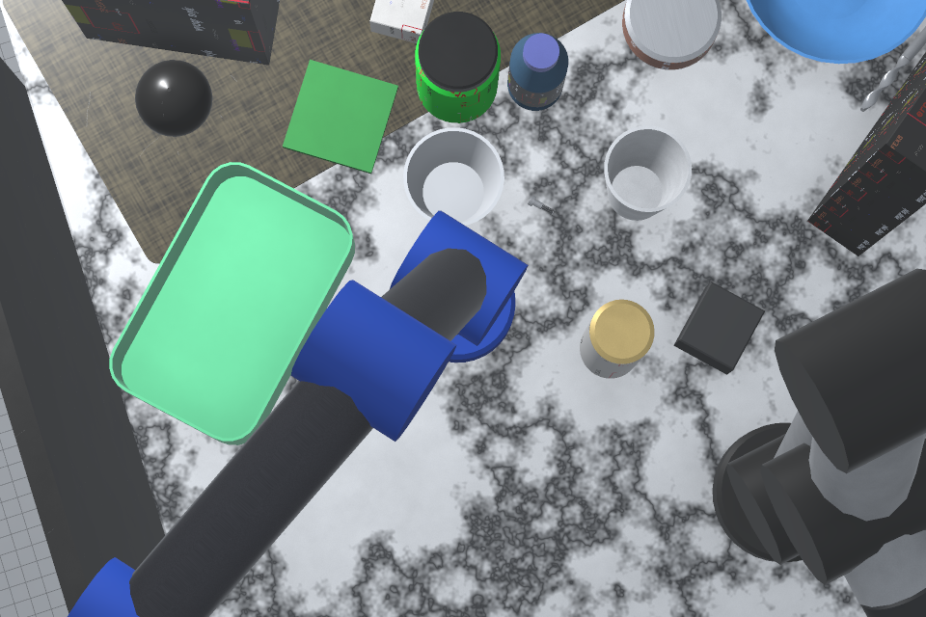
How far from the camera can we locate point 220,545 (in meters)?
1.42

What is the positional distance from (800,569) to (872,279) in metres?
0.26

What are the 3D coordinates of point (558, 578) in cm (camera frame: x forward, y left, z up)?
(184.8, -8.2, -23.3)

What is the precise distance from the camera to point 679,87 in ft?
6.25

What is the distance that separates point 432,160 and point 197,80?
0.703 ft

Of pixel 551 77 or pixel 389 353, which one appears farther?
pixel 551 77

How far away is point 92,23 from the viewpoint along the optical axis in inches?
72.53

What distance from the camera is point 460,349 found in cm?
183.7

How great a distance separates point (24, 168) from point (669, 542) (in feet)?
2.43

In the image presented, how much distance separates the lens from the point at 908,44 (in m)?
1.91

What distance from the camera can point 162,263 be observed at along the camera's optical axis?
71.71 inches

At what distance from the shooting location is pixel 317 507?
185.4 cm

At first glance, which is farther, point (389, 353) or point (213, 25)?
point (213, 25)

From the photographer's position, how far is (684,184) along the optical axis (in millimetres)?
1787

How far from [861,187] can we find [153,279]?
23.43 inches

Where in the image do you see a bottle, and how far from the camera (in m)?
(537,71), 1.796 m

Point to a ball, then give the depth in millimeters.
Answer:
[174,97], 1829 millimeters

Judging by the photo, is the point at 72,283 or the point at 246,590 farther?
the point at 72,283

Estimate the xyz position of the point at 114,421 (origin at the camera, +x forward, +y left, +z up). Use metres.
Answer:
(2.154, 0.350, -0.114)
